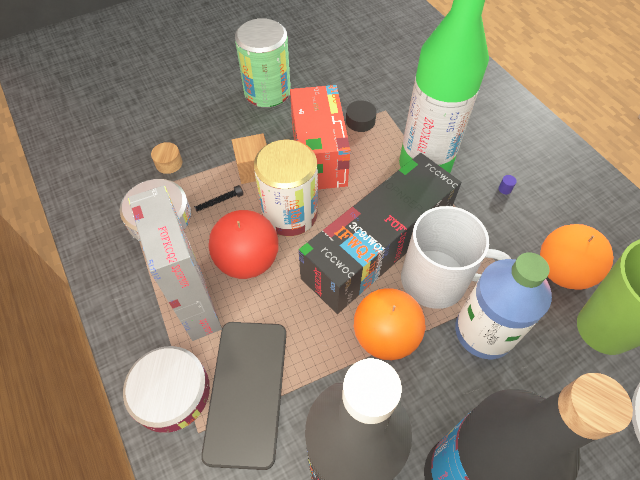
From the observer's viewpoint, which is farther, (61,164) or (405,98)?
(405,98)

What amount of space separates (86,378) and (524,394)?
116.0 centimetres

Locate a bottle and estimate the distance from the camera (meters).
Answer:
(359, 426), 0.279 meters

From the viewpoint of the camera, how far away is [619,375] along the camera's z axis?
0.567 metres

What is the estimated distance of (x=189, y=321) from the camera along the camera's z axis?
0.543 metres

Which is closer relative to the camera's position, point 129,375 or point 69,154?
point 129,375

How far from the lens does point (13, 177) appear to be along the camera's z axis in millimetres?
1691

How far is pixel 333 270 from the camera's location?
0.551m

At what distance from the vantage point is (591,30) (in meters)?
2.093

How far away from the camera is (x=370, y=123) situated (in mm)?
748

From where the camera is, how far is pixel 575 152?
740 millimetres

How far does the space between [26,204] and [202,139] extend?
3.840ft

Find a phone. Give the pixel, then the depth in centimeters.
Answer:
[245,397], 54.4 centimeters

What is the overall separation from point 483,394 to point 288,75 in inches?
20.55

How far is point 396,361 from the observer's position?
57.6cm

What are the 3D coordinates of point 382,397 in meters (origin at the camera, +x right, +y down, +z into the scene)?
(0.032, 0.081, 0.258)

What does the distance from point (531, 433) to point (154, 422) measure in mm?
361

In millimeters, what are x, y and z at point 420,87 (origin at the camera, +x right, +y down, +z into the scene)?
(117, -178, 588)

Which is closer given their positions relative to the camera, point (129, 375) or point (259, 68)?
point (129, 375)
